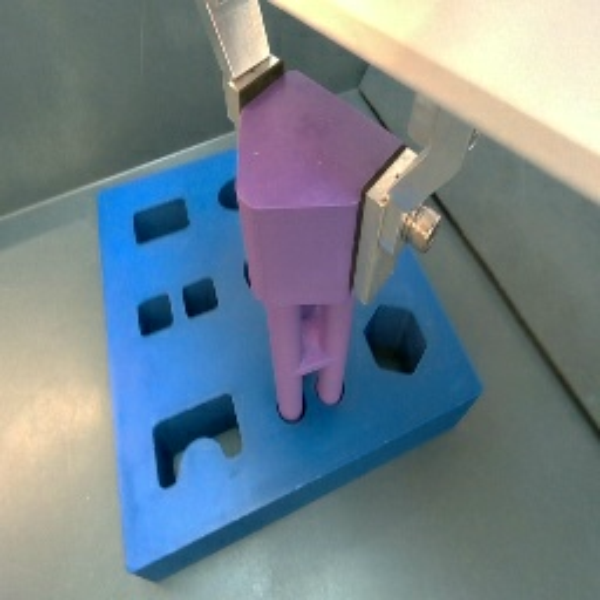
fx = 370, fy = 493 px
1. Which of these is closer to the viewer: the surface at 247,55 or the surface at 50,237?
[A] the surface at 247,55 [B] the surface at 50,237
A
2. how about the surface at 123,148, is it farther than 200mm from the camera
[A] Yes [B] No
A
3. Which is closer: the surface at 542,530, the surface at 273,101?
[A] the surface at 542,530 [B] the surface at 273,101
B
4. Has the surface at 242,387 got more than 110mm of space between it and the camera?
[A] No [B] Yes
B
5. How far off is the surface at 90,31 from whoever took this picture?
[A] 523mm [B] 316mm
B
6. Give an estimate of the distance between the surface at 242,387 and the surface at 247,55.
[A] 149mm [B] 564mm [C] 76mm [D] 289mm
A
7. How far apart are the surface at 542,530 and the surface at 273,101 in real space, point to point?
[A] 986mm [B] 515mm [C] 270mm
C
